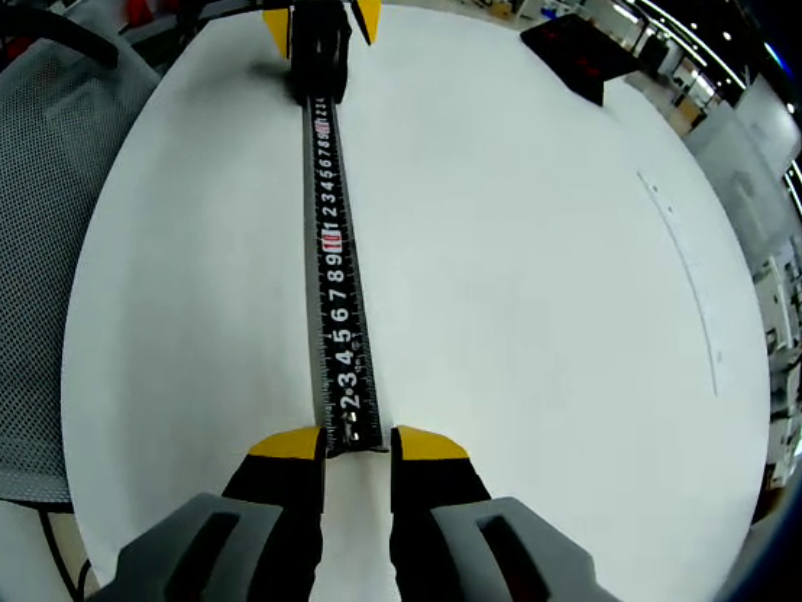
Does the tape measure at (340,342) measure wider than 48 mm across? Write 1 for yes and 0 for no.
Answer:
0
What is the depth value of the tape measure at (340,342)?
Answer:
139 mm
